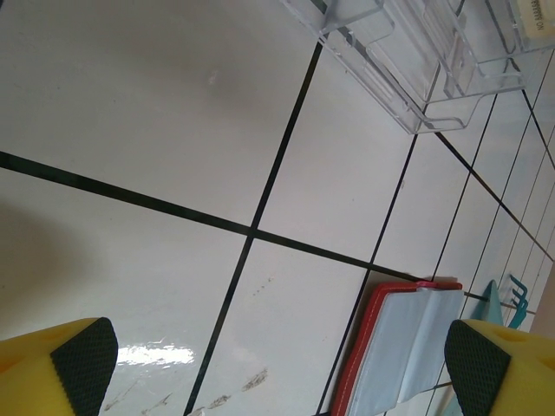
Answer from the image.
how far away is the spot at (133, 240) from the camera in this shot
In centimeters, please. Close to 11.4 cm.
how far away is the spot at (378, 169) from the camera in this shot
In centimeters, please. Close to 19.6 cm.
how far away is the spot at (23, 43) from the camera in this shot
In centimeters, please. Close to 8.5 cm.
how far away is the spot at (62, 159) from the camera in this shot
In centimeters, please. Close to 9.6 cm.
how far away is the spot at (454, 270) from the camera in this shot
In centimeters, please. Close to 30.9 cm.
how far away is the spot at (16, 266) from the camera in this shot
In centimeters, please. Close to 9.4 cm.
